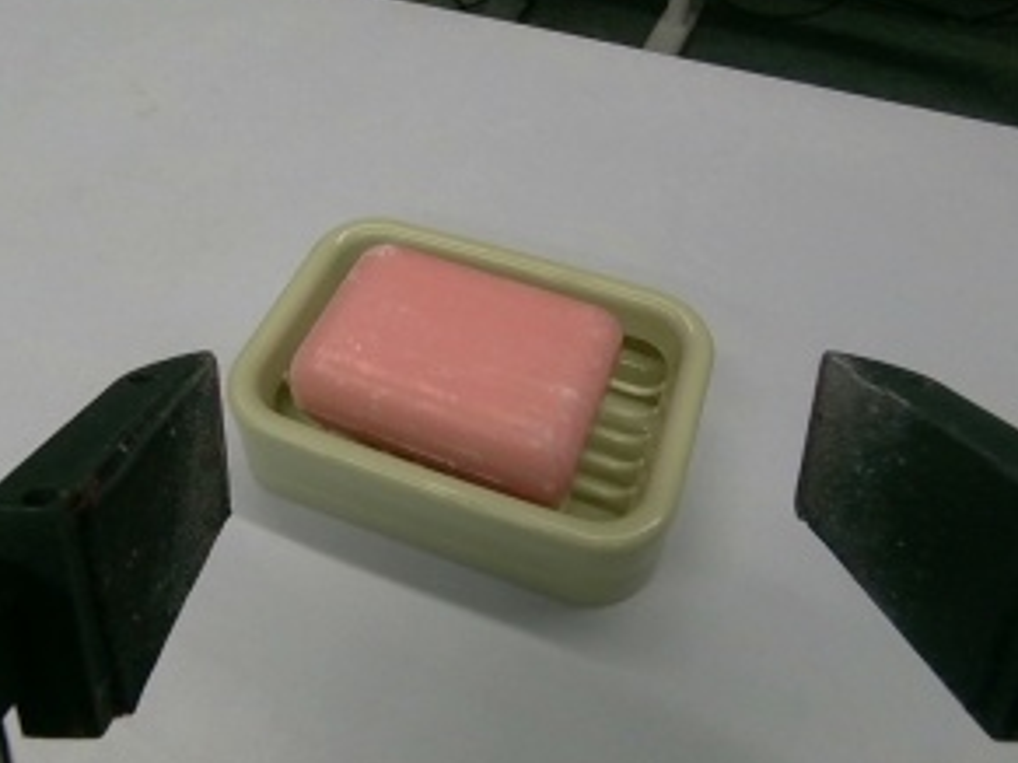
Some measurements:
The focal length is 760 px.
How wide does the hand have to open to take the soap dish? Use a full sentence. The soap dish has a width of 4.7 inches.
